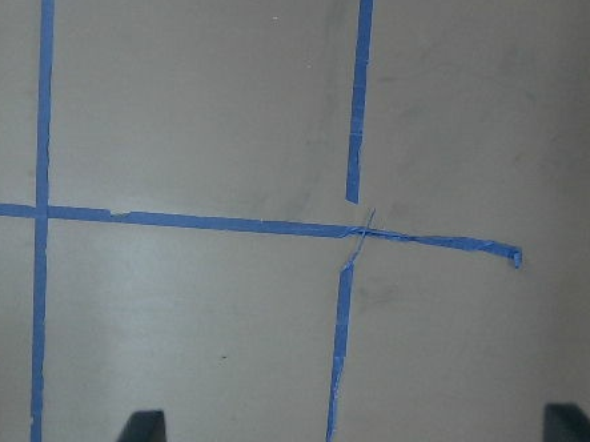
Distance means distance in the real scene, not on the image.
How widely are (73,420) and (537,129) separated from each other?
0.440 m

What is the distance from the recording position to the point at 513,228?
0.480m

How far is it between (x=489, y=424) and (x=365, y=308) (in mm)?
140

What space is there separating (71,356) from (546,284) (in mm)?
387

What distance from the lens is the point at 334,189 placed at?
48.1 cm

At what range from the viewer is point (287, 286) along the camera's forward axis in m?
0.495

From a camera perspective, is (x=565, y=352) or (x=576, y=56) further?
(x=565, y=352)

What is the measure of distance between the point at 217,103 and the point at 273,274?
0.142 metres

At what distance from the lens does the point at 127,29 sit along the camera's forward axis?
0.469 meters

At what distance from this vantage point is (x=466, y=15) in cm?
45.6

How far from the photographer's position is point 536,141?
0.468 m

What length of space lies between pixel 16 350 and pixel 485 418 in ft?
1.268

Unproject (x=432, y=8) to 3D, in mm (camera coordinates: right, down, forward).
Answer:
(103, -159, 456)

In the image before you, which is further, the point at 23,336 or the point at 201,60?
the point at 23,336

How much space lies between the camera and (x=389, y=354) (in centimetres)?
50.0

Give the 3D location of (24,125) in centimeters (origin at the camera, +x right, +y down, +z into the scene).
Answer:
(-21.1, -7.5, 48.4)

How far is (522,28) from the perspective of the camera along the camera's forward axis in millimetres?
456

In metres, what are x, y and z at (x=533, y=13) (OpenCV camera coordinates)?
(0.178, -0.155, 0.454)

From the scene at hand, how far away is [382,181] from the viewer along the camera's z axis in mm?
479

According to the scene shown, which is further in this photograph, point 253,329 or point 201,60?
point 253,329

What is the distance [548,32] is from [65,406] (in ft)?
1.589
